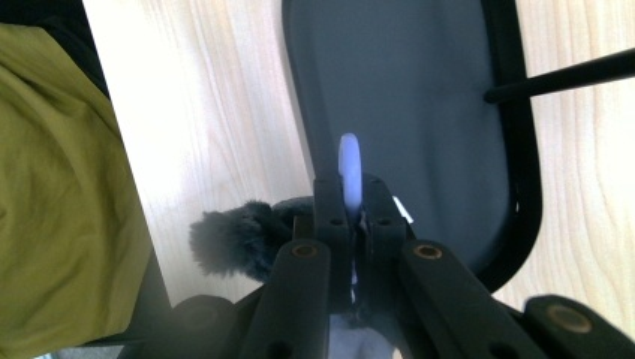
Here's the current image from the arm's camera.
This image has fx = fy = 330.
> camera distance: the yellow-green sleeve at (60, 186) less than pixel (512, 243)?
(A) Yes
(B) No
B
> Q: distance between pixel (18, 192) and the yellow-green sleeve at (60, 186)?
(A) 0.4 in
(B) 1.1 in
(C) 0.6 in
B
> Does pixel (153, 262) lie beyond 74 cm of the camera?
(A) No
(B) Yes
A
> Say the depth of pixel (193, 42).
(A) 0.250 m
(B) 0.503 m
A
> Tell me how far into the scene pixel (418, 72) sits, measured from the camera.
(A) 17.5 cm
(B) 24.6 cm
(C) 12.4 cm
B
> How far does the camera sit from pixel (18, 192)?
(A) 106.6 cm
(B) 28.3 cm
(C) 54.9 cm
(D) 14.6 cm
B
